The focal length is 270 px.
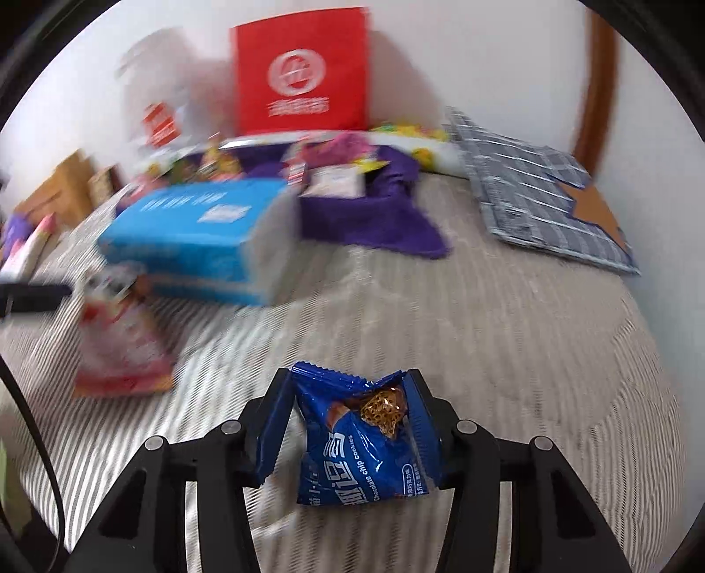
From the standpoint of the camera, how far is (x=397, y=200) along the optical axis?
0.20m

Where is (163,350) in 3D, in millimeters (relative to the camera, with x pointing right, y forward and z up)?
(-110, 133, -27)

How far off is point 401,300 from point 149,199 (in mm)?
221

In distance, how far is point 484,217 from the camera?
268 mm

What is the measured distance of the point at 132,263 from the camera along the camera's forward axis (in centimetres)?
15.2

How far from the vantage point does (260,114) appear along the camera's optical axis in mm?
373

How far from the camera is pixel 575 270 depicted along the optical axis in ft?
0.70

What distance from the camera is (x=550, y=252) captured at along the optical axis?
22.3 cm

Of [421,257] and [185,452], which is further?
[421,257]

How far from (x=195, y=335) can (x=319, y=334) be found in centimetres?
8.1

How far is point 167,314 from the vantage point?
0.538 ft

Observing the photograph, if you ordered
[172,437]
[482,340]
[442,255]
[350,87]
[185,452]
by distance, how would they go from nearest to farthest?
[185,452]
[172,437]
[482,340]
[442,255]
[350,87]

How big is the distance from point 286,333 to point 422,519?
12.5 cm

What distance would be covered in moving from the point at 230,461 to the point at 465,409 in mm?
114

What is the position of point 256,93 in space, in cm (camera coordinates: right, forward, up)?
(-15.9, 34.1, 36.5)

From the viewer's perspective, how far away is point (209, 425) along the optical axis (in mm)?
116

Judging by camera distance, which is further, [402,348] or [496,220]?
[496,220]

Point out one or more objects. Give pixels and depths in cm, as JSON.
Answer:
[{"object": "blue cookie packet", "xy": [366, 445], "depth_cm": 9.6}, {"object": "striped bedding", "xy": [485, 335], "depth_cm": 15.9}]
